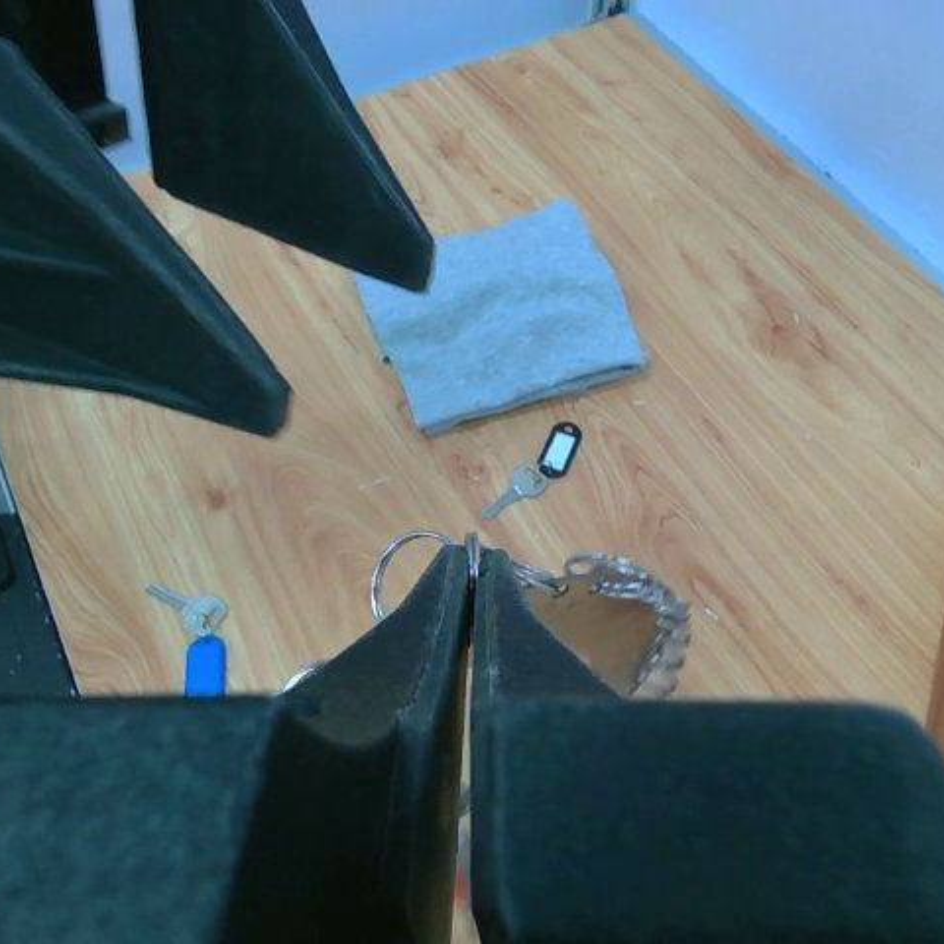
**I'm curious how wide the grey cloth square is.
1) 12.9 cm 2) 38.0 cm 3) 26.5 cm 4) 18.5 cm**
4) 18.5 cm

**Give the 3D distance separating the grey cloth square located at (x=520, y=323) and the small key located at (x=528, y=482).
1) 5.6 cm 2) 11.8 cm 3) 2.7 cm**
2) 11.8 cm

